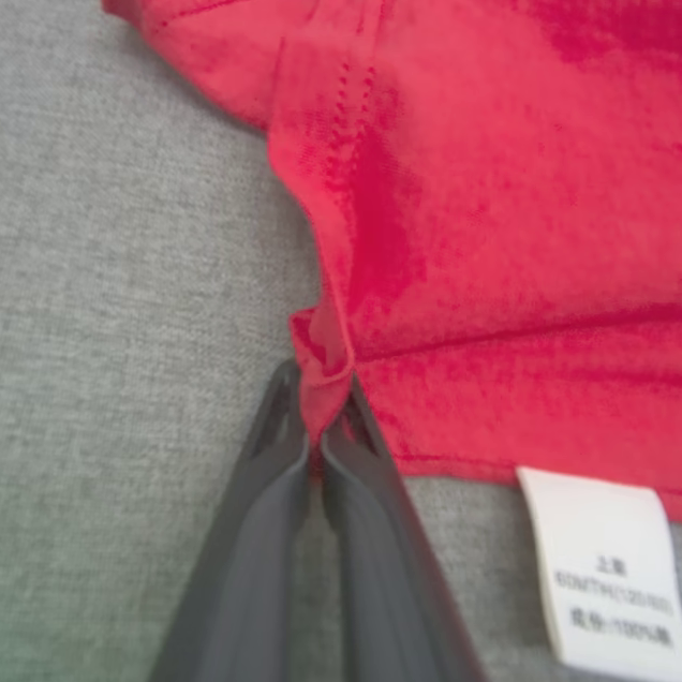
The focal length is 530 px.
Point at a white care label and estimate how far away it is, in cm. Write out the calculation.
Location: (607, 576)
Endpoints: (591, 479), (628, 679)
Apparent size = √((628 − 591)² + (679 − 479)²) = 203 px
Real size ≈ 3.2 cm
Depth = focal length × real size / apparent size = 530 × 3.2 / 203 = 8.4 cm
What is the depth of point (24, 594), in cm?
7.5
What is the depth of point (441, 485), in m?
0.09
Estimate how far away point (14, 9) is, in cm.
12.0
